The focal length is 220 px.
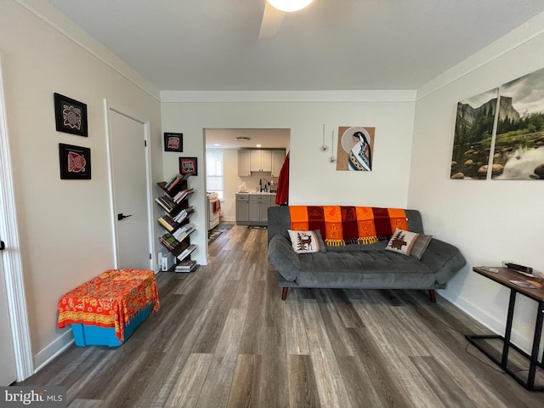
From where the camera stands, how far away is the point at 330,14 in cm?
163

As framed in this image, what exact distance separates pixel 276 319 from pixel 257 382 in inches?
26.9

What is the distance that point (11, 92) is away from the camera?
53.3 inches

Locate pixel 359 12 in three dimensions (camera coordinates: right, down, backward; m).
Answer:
(0.63, -1.37, -1.59)

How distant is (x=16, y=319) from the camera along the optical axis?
1.39 meters

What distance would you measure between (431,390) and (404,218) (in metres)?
1.91

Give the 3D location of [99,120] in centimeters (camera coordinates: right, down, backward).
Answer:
(-158, -76, -203)

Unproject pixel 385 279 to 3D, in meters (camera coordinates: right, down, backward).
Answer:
(1.14, 0.75, -2.23)

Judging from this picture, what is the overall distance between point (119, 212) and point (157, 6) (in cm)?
185

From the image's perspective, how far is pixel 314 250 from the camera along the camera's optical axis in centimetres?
263

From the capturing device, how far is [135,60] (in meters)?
2.31

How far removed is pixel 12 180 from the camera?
52.6 inches

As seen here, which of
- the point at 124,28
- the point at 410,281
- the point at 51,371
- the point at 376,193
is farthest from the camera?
the point at 376,193

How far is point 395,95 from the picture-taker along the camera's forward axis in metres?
3.02

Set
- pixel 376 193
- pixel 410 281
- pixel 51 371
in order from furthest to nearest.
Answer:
pixel 376 193 > pixel 410 281 > pixel 51 371

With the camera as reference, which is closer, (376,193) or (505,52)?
(505,52)

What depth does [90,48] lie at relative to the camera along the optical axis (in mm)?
1910

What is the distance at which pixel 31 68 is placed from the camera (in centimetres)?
146

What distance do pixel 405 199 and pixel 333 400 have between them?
275 cm

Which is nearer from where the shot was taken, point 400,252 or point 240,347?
point 240,347

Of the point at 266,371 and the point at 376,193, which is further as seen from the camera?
the point at 376,193

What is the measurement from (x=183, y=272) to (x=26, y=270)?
179cm

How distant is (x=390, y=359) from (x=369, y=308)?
2.22 ft
